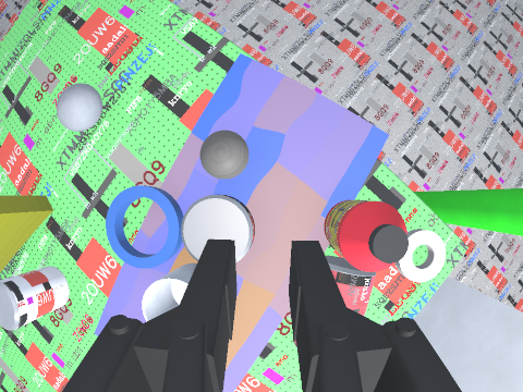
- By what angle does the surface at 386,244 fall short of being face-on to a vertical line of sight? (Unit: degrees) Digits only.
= 0
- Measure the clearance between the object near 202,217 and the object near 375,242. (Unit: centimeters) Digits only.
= 8
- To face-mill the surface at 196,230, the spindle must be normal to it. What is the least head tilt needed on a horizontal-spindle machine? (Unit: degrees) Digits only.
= 90
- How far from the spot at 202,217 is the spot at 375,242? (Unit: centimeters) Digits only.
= 20
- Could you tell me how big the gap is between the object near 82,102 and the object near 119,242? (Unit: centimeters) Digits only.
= 10
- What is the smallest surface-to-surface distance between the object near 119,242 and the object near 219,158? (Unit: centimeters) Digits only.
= 6
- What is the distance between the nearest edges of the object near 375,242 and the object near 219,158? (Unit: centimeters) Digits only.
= 11
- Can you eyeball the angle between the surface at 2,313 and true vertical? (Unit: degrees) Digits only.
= 90
